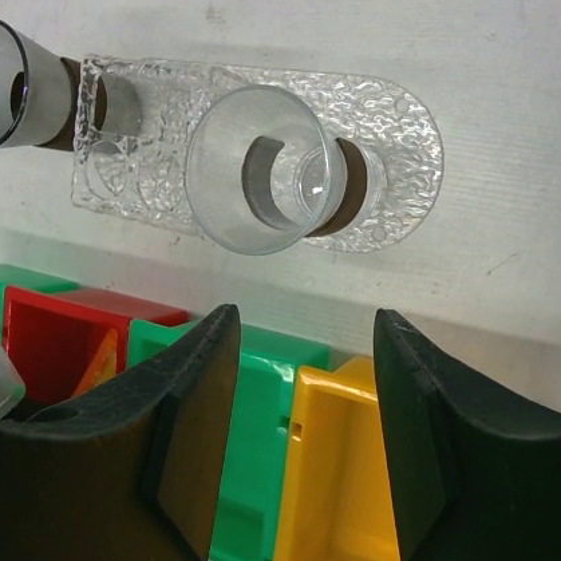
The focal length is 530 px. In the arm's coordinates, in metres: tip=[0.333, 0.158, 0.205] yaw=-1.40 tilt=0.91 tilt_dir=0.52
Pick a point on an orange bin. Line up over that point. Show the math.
Orange bin: pixel (336, 520)
Spot straight below the gripper: (438, 275)
Offset right in the image ≈ -0.069 m
Offset up in the image ≈ -0.175 m
Image right, in the arm's axes = (cos(yaw), sin(yaw)) = (cos(-1.40), sin(-1.40)) = (0.170, -0.985)
Image up, in the arm's axes = (-sin(yaw), cos(yaw)) = (0.985, 0.170)
Move = offset right × image right + offset up × image up = -0.069 × (0.170, -0.985) + (-0.175) × (0.985, 0.170) = (-0.184, 0.038) m
Target = tip + move = (0.333, 0.158) + (-0.184, 0.038) = (0.149, 0.196) m
Distance to move = √((-0.184)² + 0.038²) = 0.188 m
Lined up before moving (within 0.02 m)? 0.188 ≥ 0.02, so no
